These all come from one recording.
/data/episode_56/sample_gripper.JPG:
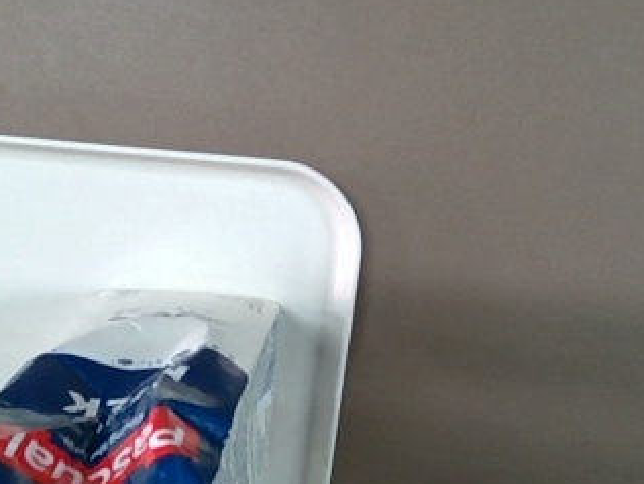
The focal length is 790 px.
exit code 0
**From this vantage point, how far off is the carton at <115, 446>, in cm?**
I'd estimate 17.7cm.

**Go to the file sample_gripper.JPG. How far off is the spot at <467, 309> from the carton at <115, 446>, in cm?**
Roughly 18.6cm.

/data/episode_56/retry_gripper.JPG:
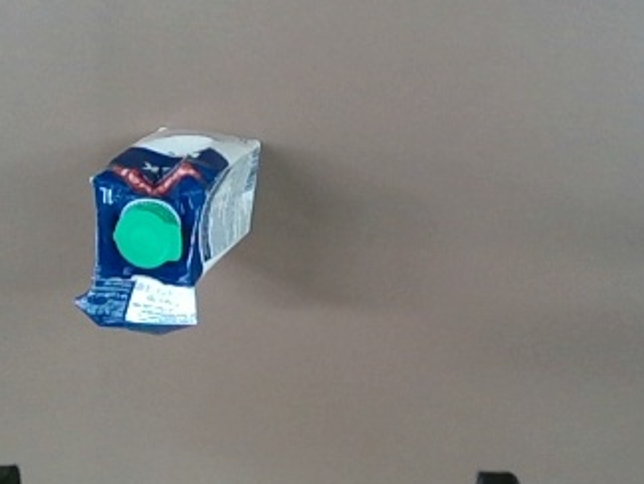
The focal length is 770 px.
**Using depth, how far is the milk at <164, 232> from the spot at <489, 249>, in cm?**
Best guess: 28.2cm.

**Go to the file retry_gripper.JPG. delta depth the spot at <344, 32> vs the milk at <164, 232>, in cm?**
About 15.8cm further away.

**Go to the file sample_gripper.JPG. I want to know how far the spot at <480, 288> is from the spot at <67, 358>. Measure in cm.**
Around 17.5cm.

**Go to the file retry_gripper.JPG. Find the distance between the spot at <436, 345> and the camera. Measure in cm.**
About 59.4cm from the camera.

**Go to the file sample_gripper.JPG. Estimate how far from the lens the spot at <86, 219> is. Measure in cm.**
That's 31.5cm.

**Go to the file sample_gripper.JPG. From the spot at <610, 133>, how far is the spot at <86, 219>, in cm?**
It's about 20.7cm.

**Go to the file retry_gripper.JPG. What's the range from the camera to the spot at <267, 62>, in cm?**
The camera is 53.9cm from the spot at <267, 62>.

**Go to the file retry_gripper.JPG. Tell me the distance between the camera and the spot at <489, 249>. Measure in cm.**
About 57.2cm.

